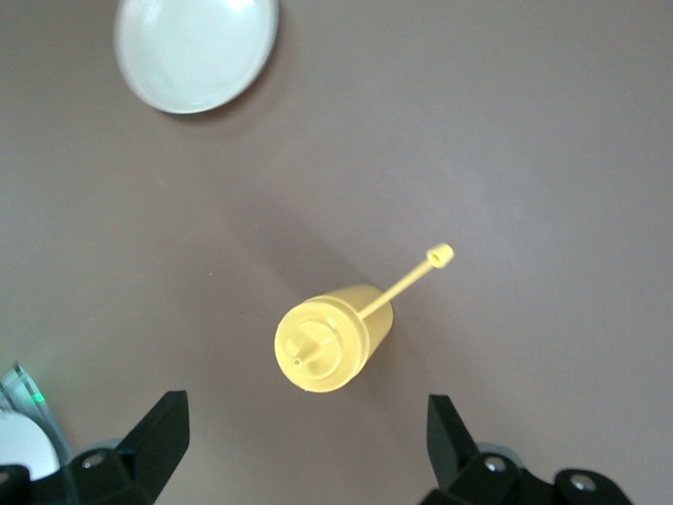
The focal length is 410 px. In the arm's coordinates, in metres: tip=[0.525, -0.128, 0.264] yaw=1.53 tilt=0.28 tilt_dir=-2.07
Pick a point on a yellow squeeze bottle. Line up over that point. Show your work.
Yellow squeeze bottle: pixel (332, 331)
Spot straight below the gripper: (362, 345)
Gap right in the image: about -0.016 m
Gap up in the image: about 0.010 m
Image right, in the arm's axes = (cos(yaw), sin(yaw)) = (cos(1.53), sin(1.53)) = (0.041, 0.999)
Image up, in the arm's axes = (-sin(yaw), cos(yaw)) = (-0.999, 0.041)
Move = gap right * image right + gap up * image up = -0.016 * (0.041, 0.999) + 0.010 * (-0.999, 0.041) = (-0.011, -0.016) m
New position = tip + move = (0.525, -0.128) + (-0.011, -0.016) = (0.514, -0.144) m
Length of the move = sqrt((-0.011)^2 + (-0.016)^2) = 0.019 m
Already lined up (within 0.02 m)? 0.019 < 0.02, so yes
